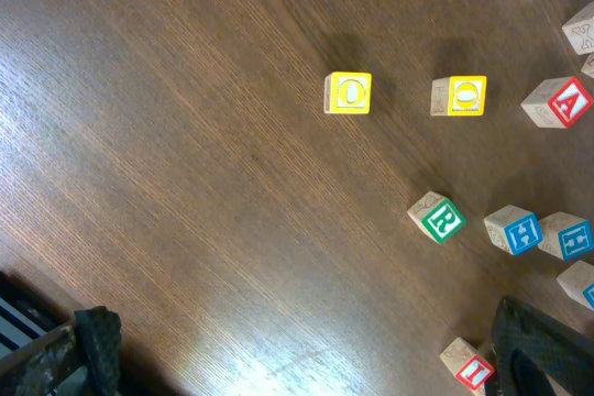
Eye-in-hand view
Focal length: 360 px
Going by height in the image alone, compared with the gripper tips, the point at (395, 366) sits lower.
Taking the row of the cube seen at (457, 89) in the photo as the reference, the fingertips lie below it.
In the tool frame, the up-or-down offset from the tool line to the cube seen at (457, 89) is 2.6 cm up.
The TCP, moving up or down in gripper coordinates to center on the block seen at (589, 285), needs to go 14.5 cm down.
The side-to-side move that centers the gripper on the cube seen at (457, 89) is 12.6 cm to the right.
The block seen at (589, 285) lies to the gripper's right.
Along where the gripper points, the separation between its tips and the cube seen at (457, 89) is 21.6 cm.
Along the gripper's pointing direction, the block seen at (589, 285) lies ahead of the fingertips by 19.0 cm.
